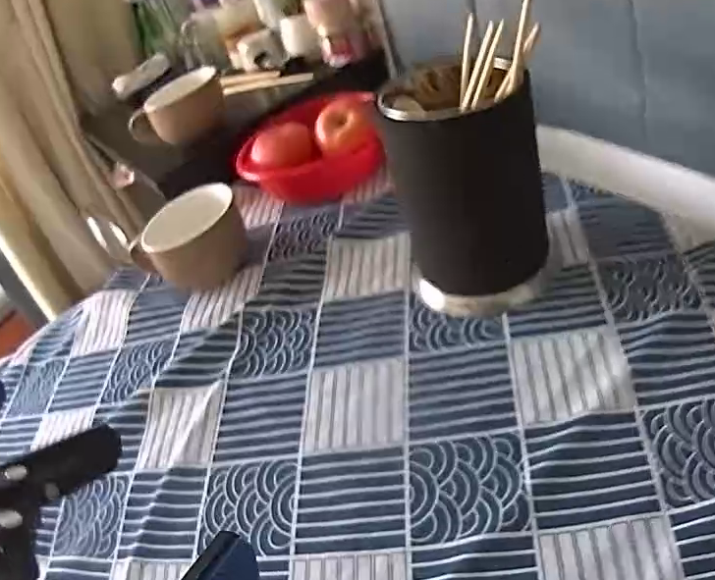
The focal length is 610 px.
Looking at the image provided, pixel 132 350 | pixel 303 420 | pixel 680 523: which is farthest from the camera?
pixel 132 350

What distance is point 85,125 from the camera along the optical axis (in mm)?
1076

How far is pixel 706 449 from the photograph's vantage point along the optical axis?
0.30 m

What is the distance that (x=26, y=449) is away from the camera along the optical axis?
504 mm

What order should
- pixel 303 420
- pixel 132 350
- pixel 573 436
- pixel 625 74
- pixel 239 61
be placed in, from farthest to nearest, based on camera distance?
pixel 239 61 > pixel 132 350 > pixel 625 74 > pixel 303 420 > pixel 573 436

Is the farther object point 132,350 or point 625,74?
point 132,350

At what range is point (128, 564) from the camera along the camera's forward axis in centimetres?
37.2

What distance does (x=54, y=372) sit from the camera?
0.58m

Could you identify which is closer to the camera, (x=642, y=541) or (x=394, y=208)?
(x=642, y=541)

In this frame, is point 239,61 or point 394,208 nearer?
point 394,208

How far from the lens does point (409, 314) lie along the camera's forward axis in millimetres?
471

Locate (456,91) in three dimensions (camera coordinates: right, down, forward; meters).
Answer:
(0.068, -0.150, 0.434)

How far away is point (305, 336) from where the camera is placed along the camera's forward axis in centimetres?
48.9

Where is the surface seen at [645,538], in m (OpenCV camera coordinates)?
(0.152, 0.133, 0.278)

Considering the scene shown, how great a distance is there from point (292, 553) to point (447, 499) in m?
0.10

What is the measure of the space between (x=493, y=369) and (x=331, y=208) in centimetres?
28.9

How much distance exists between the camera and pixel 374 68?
31.28 inches

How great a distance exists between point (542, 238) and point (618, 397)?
5.50 inches

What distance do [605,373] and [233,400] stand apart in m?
0.28

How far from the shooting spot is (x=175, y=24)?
1.04 metres

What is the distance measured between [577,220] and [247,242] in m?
0.33

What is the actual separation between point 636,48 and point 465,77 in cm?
18.0

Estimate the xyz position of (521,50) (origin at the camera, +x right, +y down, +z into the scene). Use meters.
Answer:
(0.098, -0.157, 0.359)
